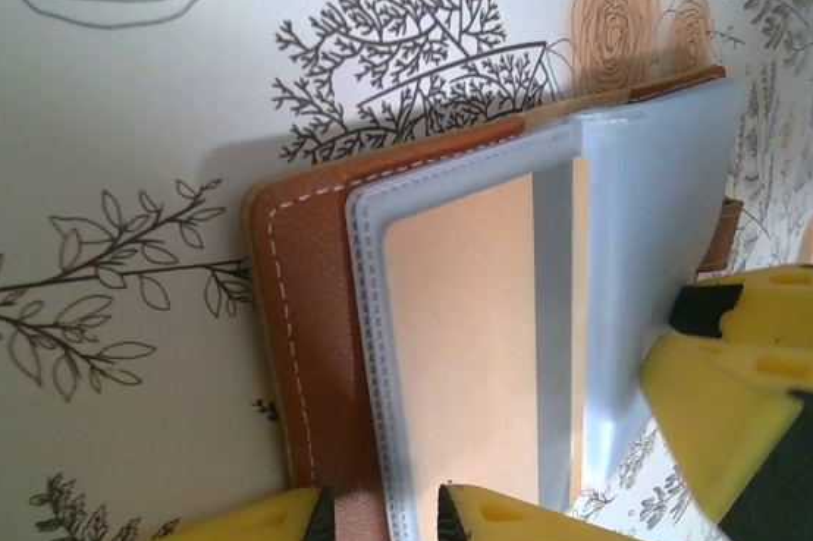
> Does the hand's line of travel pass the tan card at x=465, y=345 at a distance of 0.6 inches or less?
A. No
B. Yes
A
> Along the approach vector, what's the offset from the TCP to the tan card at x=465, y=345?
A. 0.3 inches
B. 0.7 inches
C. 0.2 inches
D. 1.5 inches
B
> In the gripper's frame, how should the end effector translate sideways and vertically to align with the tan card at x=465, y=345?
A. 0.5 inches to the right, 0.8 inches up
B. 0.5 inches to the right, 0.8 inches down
A
